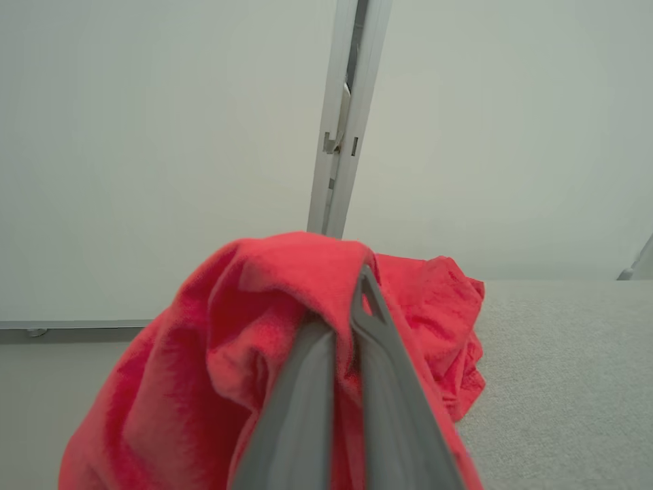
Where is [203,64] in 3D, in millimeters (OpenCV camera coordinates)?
(-192, -282, 559)

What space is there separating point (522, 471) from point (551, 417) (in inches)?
2.98

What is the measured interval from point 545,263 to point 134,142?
968mm

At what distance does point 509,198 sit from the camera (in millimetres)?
774

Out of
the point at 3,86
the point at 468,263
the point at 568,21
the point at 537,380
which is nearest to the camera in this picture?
the point at 537,380

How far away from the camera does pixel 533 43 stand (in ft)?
2.06

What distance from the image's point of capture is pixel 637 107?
71.9 cm

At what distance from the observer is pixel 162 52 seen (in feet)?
1.77

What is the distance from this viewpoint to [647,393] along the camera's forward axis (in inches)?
12.22

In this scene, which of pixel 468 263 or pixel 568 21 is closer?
pixel 568 21

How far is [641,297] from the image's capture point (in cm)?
51.5

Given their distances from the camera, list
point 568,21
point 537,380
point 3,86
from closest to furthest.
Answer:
point 537,380, point 3,86, point 568,21

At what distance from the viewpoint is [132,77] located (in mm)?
549

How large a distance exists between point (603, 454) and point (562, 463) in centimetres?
4.5

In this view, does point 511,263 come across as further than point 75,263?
Yes

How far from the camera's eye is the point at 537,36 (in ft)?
2.04

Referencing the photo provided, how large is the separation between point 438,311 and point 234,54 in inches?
19.82

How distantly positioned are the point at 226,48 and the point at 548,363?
0.62m

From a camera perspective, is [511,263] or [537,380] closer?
[537,380]

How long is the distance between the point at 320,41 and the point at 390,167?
0.25 meters

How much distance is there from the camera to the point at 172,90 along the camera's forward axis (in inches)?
22.30

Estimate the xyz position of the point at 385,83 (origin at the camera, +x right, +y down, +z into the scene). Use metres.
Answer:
(0.105, -0.287, 0.628)

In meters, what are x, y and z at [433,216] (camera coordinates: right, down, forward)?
(0.238, -0.064, 0.761)
